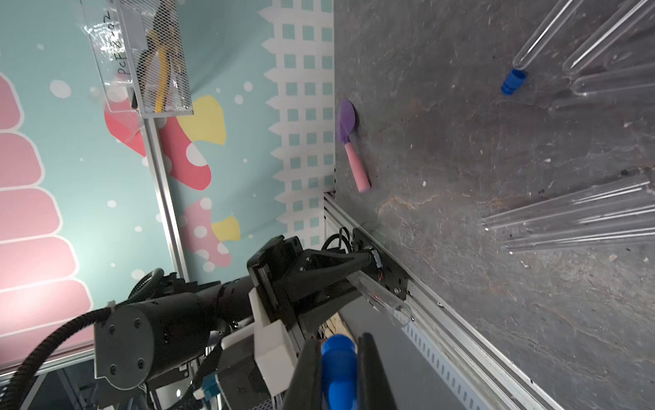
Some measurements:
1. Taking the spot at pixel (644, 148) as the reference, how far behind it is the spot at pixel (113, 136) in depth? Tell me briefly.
It's 0.415 m farther away.
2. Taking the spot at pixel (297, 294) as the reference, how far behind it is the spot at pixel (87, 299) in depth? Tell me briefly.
It's 0.439 m farther away.
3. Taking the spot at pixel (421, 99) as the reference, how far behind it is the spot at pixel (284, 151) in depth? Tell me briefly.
It's 0.361 m farther away.
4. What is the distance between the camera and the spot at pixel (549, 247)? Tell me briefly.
Roughly 0.261 m.
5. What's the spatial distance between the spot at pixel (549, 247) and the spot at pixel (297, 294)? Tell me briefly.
0.246 m
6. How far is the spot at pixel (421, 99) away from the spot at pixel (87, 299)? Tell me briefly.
Approximately 0.855 m.
